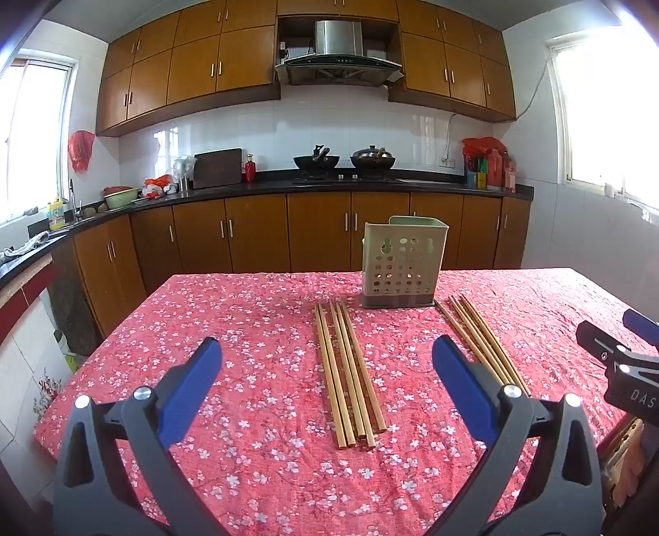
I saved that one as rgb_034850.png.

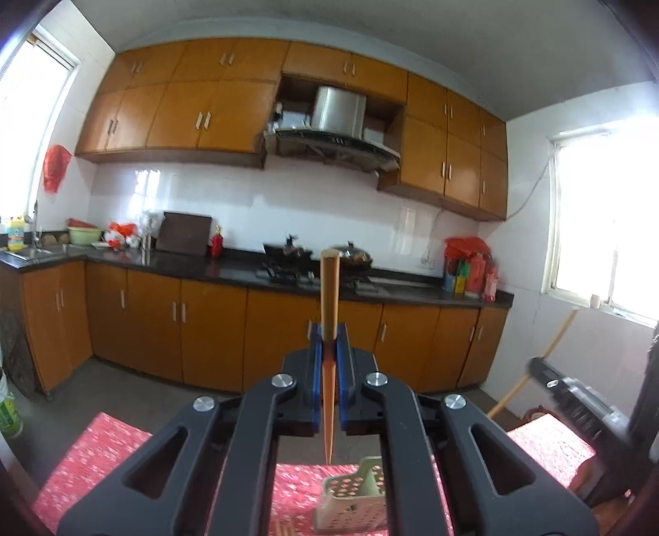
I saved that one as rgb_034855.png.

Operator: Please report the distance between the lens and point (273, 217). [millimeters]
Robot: That's 1758 mm.
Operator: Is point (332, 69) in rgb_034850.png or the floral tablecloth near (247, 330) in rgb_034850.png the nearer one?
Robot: It's the floral tablecloth near (247, 330) in rgb_034850.png.
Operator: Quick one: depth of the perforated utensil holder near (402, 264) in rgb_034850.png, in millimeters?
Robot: Its depth is about 380 mm.
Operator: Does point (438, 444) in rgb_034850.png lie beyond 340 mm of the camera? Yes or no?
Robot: No.
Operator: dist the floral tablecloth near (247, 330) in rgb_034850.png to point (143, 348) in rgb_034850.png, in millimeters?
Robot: I get 169 mm.
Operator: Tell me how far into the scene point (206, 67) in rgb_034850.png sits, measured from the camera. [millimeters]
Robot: The depth is 1173 mm.
